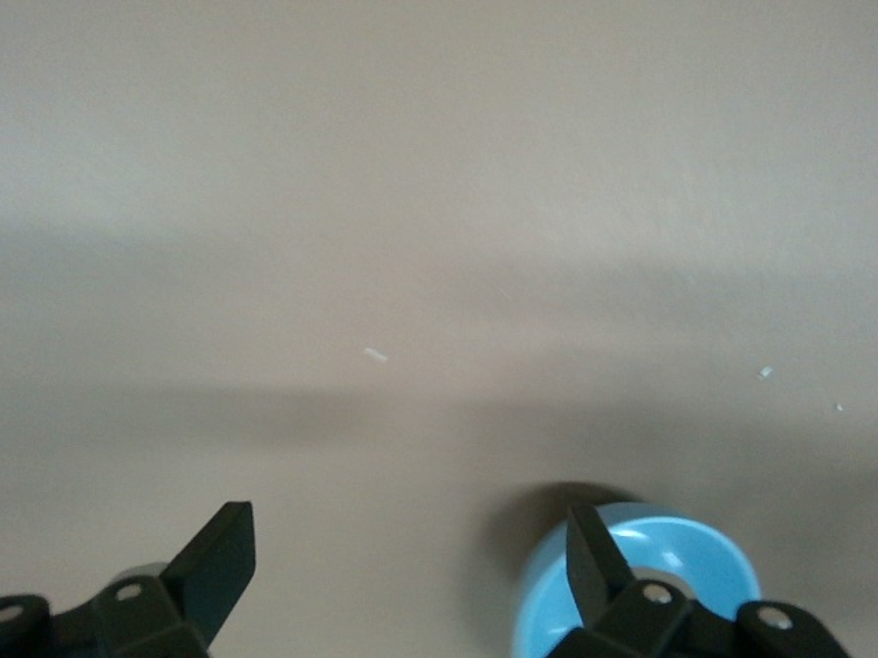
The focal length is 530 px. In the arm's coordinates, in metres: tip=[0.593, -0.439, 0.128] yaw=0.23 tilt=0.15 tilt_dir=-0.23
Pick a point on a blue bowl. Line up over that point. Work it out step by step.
Blue bowl: pixel (671, 568)
Going straight down, the gripper lands at: (392, 413)
Offset right in the image ≈ 0.154 m
Offset up in the image ≈ -0.094 m
Image right, in the arm's axes = (cos(yaw), sin(yaw)) = (cos(0.23), sin(0.23)) = (0.974, 0.228)
Image up, in the arm's axes = (-sin(yaw), cos(yaw)) = (-0.228, 0.974)
Move = offset right * image right + offset up * image up = 0.154 * (0.974, 0.228) + (-0.094) * (-0.228, 0.974) = (0.171, -0.056) m
Target = tip + move = (0.593, -0.439) + (0.171, -0.056) = (0.764, -0.495) m
Length of the move = sqrt(0.171^2 + (-0.056)^2) = 0.180 m
Lined up already (within 0.02 m)? 0.180 >= 0.02, so no
